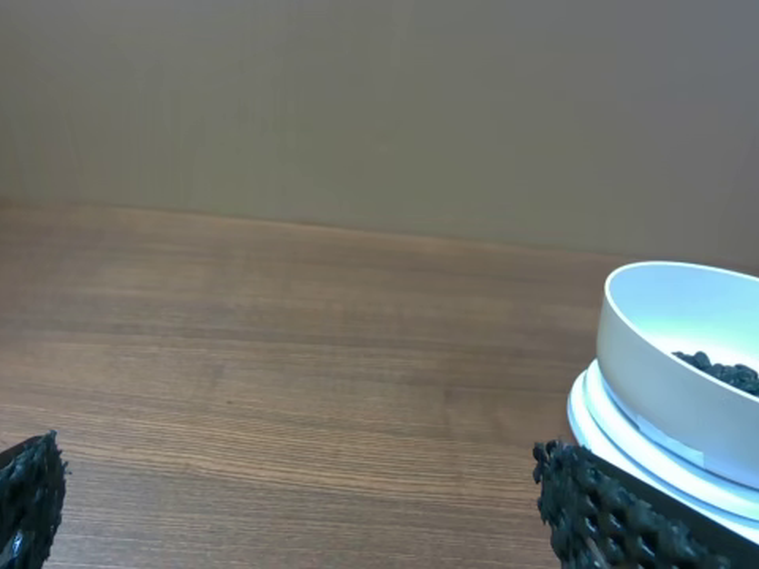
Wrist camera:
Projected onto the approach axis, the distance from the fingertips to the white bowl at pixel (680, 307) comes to 24.7 centimeters.
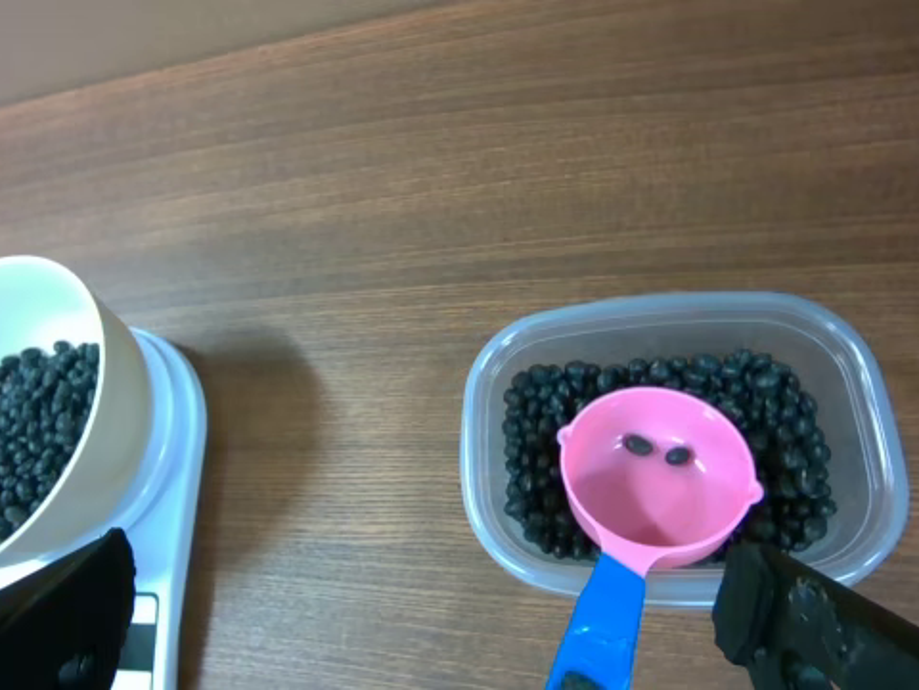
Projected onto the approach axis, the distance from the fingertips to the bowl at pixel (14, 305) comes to 26.1 centimeters.
